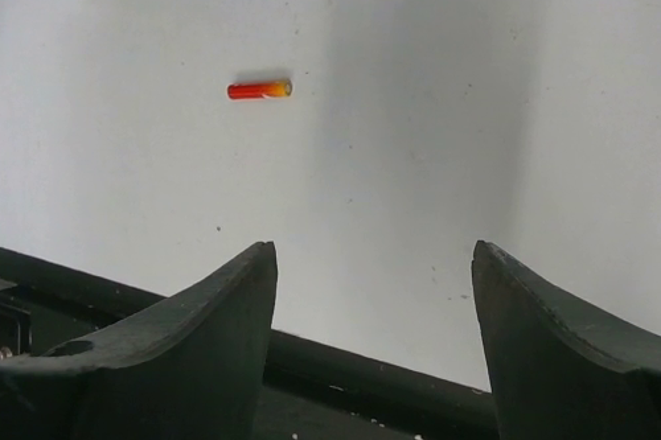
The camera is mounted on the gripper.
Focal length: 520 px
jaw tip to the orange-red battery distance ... 8.0 inches
